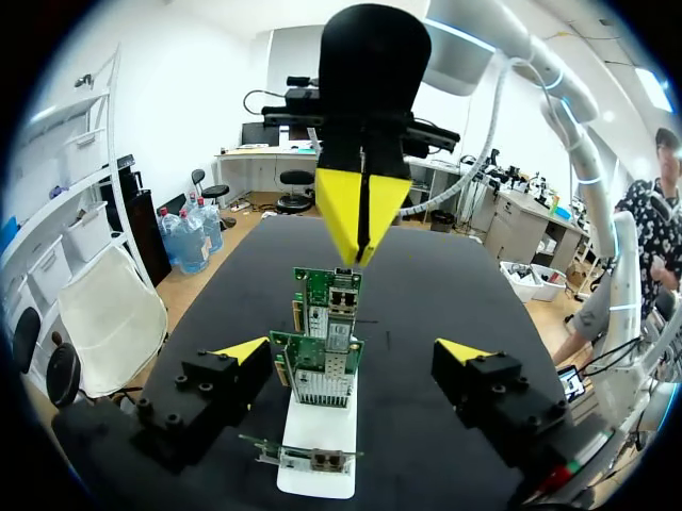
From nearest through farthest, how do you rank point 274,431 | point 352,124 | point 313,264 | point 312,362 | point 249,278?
point 352,124 → point 312,362 → point 274,431 → point 249,278 → point 313,264

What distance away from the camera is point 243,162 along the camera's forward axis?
276.9cm

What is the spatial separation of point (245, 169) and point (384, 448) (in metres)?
3.49

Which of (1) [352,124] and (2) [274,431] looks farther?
(2) [274,431]

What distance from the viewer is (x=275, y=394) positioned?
0.23 meters

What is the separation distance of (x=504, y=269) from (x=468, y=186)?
120.7cm

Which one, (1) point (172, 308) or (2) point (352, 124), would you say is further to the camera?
(1) point (172, 308)

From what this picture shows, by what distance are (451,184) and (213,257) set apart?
2740 mm

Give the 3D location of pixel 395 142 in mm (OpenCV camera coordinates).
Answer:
(28, -75, 127)

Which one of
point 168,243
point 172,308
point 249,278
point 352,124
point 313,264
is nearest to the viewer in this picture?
point 352,124

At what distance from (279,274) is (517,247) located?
196.6cm

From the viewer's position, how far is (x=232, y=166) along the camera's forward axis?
255.2cm

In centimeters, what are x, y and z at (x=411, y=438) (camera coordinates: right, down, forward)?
(7.2, 21.0, 19.6)

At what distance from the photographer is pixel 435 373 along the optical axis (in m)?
0.10

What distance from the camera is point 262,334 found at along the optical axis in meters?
0.31

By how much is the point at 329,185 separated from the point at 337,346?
4.03 inches

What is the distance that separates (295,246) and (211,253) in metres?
1.64

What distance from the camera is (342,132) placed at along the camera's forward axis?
0.12 metres

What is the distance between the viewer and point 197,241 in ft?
4.68

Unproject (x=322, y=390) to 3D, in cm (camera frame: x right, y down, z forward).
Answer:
(-2.7, 12.1, 18.2)

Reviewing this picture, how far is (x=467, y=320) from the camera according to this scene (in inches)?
14.27

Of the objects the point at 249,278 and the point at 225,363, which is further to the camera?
the point at 249,278

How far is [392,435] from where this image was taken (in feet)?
0.65
